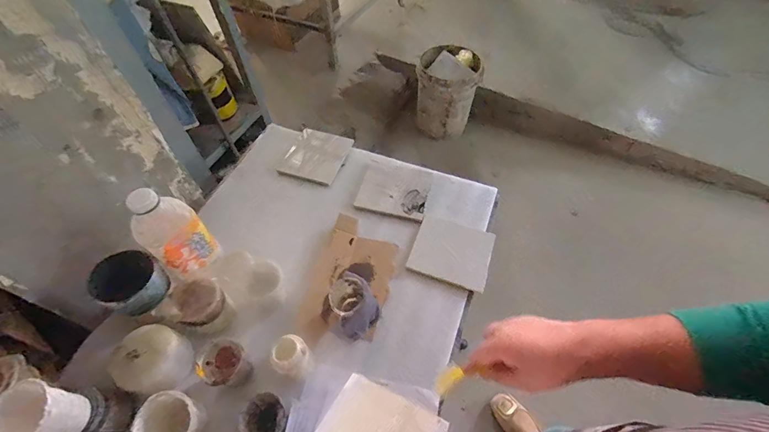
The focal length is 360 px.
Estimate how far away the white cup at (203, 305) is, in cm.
62.0
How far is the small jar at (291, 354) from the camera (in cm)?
56.9
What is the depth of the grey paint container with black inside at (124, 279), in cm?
59.7
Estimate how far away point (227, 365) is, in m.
0.53
